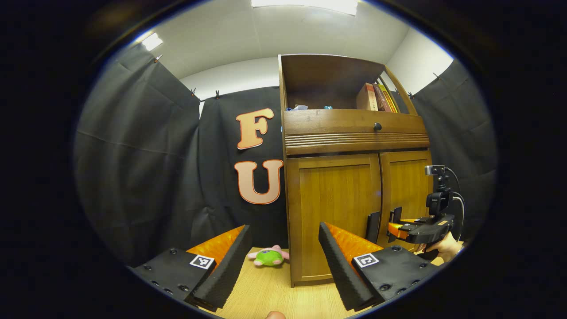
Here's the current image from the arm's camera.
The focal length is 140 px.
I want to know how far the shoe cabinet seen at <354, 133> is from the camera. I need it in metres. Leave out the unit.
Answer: 0.367
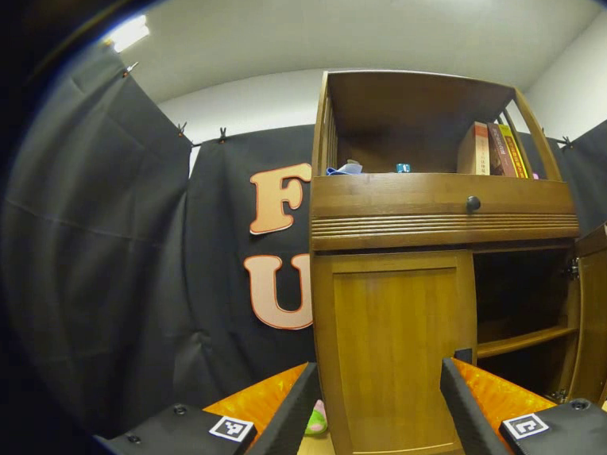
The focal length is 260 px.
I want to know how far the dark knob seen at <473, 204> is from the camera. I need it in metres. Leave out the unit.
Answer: 0.365
